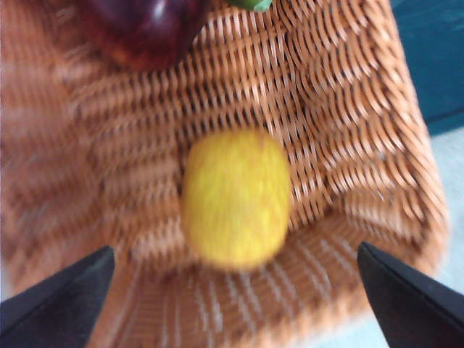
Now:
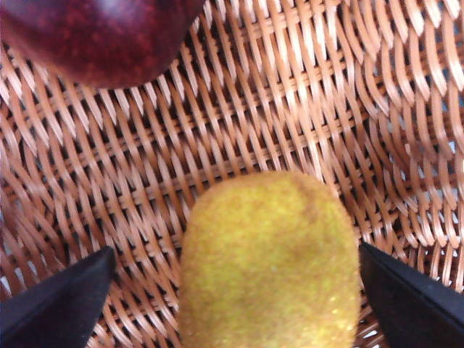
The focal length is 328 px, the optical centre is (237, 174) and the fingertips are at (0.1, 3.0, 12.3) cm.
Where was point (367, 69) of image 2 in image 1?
[302, 73]
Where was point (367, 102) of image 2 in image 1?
[303, 94]
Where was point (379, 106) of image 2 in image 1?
[310, 97]
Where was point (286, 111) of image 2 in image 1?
[251, 98]
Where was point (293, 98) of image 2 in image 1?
[256, 90]
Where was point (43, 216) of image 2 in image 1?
[87, 162]
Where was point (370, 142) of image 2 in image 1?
[306, 122]
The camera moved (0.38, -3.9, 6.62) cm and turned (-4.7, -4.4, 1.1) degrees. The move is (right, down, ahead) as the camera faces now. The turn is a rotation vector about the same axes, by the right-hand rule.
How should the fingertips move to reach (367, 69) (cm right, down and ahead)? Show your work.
Match in image 1: (302, 73)
Lens distortion: small
Corrected for the turn = (302, 73) rotated by (4.7, 4.4, -1.1) degrees = (329, 39)
Disparity in x = 329 - 367 = -38 px
Pixels from centre = 329 - 237 = 92 px
Depth = (focal length * move right - pixels from centre * move ahead) / disparity = (328 * 0.38 - 92 * 6.62) / (-38) = (124.64 - 609.04) / (-38) = -484.4 / (-38) = 12.7 cm
Right of the camera = (x - centre x) * depth / focal length = (367 - 237) * 12.7 / 328 = 5.0 cm
Down from the camera = (y - centre y) * depth / focal length = (69 - 174) * 12.7 / 328 = -4.1 cm
From the fingertips = (right, down, depth) - fingertips = (5.0, -4.1, 12.7) - (0.1, 3.0, 12.3) = (4.9, -7.1, 0.4) cm
Between the fingers? no
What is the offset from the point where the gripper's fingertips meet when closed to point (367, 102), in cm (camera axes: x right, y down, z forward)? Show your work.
Match in image 1: (303, 94)
Lens distortion: small
Corrected for the turn = (303, 94) rotated by (4.7, 4.4, -1.1) degrees = (330, 61)
Disparity in y = 61 - 102 = -41 px
Pixels from centre = 61 - 174 = -113 px
Depth = (focal length * move down - pixels from centre * move ahead) / disparity = (328 * (-3.9) - (-113) * 6.62) / (-41) = (-1279.2 - (-748.06)) / (-41) = -531.14 / (-41) = 13.0 cm
Right of the camera = (x - centre x) * depth / focal length = (367 - 237) * 13.0 / 328 = 5.2 cm
Down from the camera = (y - centre y) * depth / focal length = (102 - 174) * 13.0 / 328 = -2.9 cm
From the fingertips = (right, down, depth) - fingertips = (5.2, -2.9, 13.0) - (0.1, 3.0, 12.3) = (5.1, -5.9, 0.7) cm
Between the fingers? no
